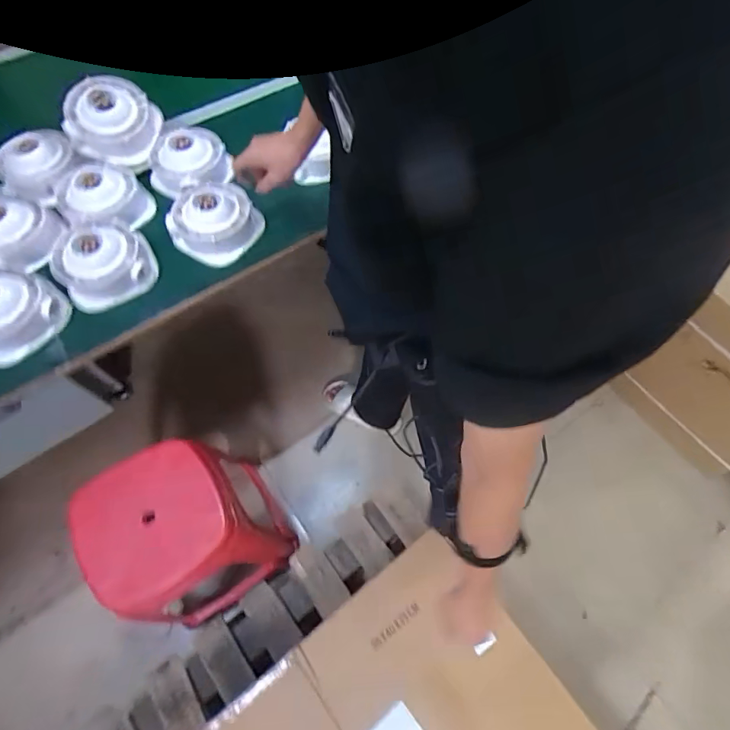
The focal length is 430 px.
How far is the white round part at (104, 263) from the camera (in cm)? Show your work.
Opposite edges: (49, 268), (159, 268)
Physical size ≈ 17.6 cm
Size in pixels = 159 - 49 = 110 px
Depth = focal length · physical size / size in pixels = 430 · 17.6 / 110 = 68.8 cm
